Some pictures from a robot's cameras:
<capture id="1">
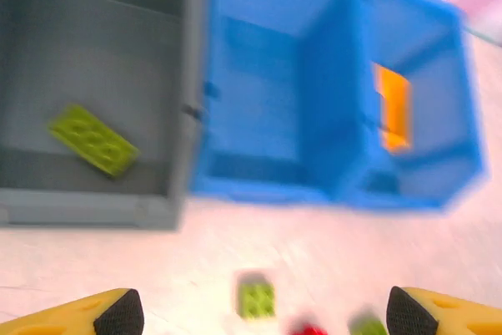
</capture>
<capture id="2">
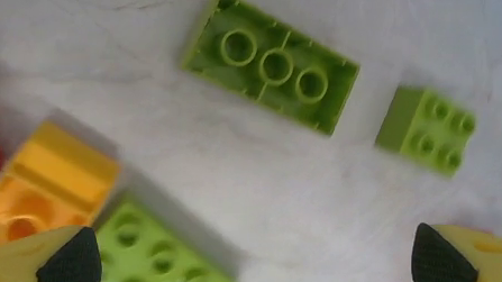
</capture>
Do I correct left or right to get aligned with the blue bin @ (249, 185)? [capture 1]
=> left
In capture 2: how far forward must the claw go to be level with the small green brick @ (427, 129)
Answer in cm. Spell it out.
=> nine centimetres
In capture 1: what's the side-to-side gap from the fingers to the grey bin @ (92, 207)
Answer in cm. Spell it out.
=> twelve centimetres left
